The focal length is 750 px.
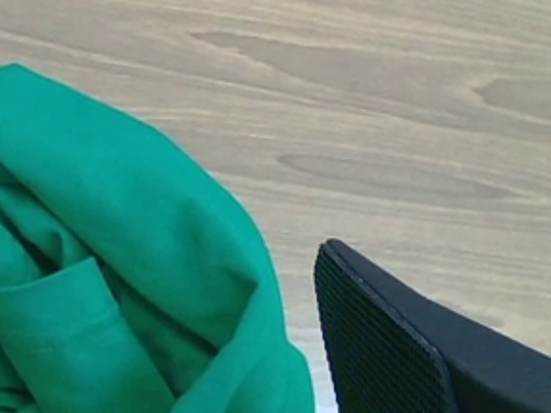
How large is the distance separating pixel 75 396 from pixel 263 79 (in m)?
0.240

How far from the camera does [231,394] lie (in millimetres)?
243

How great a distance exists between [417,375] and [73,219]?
0.632 feet

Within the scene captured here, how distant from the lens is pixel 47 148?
27.2 centimetres

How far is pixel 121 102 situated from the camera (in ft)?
1.287

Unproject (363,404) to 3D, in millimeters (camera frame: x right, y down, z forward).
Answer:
(13, 30, 120)

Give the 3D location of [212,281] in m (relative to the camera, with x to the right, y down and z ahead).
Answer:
(-0.022, 0.025, 0.253)

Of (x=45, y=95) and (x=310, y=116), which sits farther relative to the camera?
(x=310, y=116)

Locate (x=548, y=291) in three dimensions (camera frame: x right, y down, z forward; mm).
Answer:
(154, 48, 461)

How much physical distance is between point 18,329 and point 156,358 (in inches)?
2.31

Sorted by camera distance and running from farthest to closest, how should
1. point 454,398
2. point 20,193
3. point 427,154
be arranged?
point 427,154 → point 20,193 → point 454,398

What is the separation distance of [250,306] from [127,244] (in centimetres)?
4.9

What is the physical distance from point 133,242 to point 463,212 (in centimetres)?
25.4

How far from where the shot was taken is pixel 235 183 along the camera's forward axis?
40.2 centimetres

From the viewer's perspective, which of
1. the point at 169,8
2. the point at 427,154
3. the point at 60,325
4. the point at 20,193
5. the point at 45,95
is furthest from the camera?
the point at 427,154

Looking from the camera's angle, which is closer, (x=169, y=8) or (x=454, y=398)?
(x=454, y=398)

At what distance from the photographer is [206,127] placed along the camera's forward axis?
40.8 centimetres

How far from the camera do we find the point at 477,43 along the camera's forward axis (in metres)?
0.520

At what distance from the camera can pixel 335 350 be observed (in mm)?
140

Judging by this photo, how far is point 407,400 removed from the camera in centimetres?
10.0

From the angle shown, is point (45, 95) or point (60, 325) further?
point (45, 95)

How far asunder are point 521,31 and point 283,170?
22.9 centimetres

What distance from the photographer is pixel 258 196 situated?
405mm
